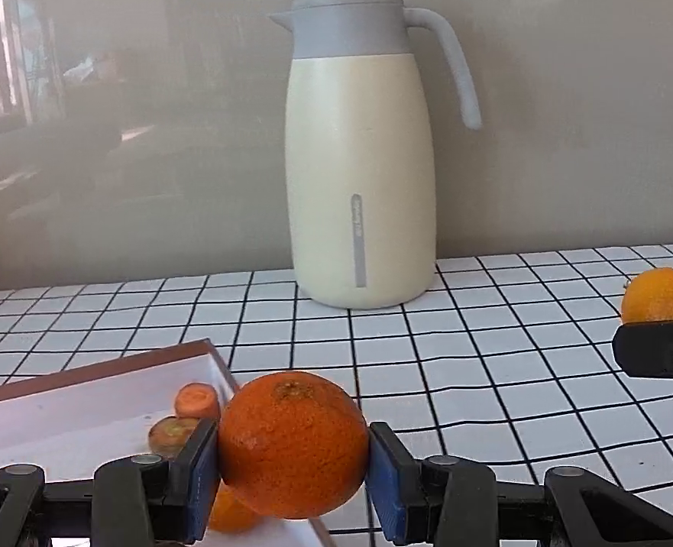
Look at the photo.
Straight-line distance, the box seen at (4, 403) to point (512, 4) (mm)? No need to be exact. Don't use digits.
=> five hundred eighty-three millimetres
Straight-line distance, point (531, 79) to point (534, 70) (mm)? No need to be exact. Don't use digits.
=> ten millimetres
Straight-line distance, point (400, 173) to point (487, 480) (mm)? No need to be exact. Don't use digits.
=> three hundred ninety millimetres
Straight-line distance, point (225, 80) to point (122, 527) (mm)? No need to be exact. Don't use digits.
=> five hundred forty-four millimetres
